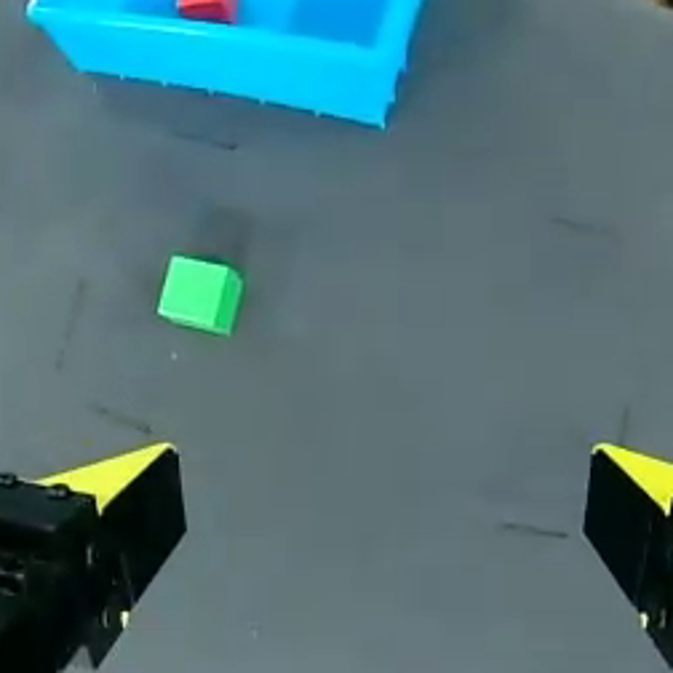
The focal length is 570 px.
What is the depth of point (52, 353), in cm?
26.7
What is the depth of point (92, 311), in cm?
27.4
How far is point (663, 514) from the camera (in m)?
0.077
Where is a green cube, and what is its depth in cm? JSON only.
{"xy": [201, 289], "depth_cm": 24.9}
